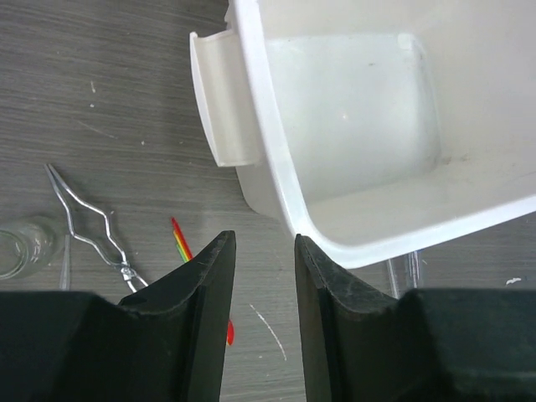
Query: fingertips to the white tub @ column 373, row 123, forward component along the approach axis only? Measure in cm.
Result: The white tub @ column 373, row 123: 25.0 centimeters.
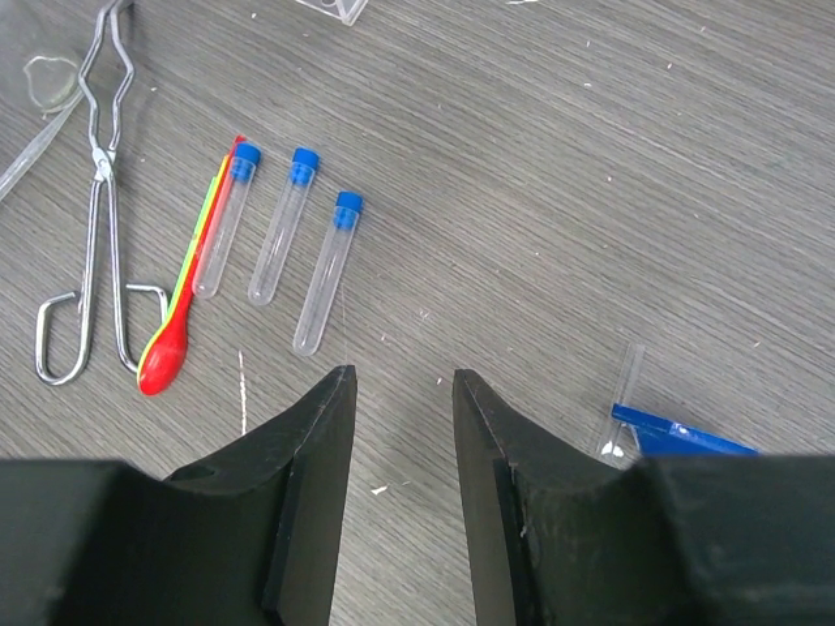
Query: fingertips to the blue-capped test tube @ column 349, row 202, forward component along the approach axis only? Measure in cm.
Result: The blue-capped test tube @ column 349, row 202: 12.7 centimeters.
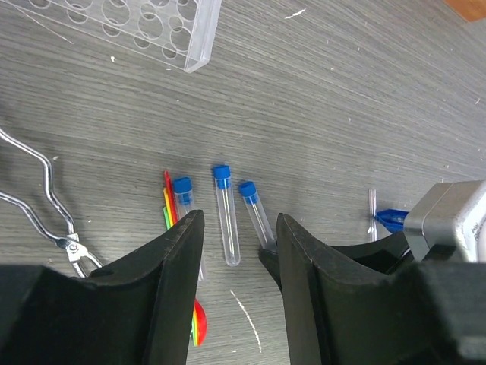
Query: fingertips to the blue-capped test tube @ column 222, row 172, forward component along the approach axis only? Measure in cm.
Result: The blue-capped test tube @ column 222, row 172: 7.0 centimeters.
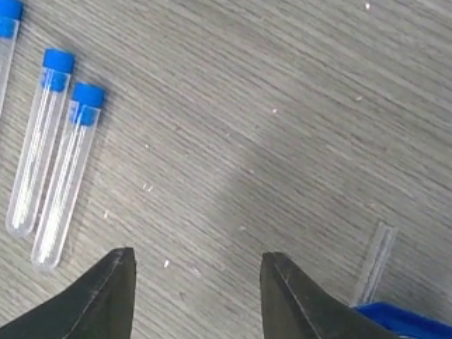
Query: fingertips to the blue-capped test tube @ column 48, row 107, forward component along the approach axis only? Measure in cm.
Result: The blue-capped test tube @ column 48, row 107: 10.5 centimeters.
